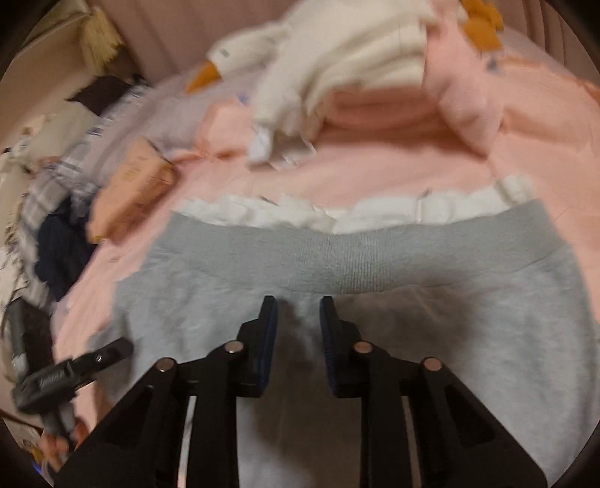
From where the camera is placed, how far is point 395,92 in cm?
14.2

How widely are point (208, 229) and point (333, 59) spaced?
7.12 inches

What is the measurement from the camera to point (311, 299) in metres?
0.136

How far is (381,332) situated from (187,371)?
0.311 feet

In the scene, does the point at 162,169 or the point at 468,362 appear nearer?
the point at 468,362

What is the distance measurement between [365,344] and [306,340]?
5.0 centimetres

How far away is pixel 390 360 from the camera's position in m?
0.069

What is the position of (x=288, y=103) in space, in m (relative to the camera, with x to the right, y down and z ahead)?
(-0.012, -0.135, 0.188)

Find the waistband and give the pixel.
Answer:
[356,258]

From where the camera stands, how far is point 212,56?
0.417m

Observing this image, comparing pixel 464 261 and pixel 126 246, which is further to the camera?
pixel 126 246

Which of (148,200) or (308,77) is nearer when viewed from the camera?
(308,77)

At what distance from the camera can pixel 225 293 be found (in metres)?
0.156

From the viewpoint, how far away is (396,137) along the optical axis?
0.208m

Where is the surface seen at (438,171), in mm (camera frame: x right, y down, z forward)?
(122, -66, 171)

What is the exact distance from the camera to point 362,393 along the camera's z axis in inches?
2.60

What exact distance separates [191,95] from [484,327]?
645 mm

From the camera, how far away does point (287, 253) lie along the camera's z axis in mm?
155
